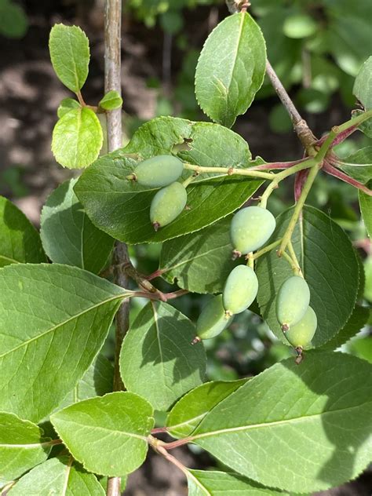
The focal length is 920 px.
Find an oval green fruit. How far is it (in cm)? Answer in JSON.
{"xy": [292, 301], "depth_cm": 20.7}
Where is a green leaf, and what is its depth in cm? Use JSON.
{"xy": [137, 199], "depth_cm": 23.1}
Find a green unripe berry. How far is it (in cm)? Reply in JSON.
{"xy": [158, 171], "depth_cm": 21.2}
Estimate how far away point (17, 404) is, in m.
0.235
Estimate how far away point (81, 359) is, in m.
0.237
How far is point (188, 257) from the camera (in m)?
0.252
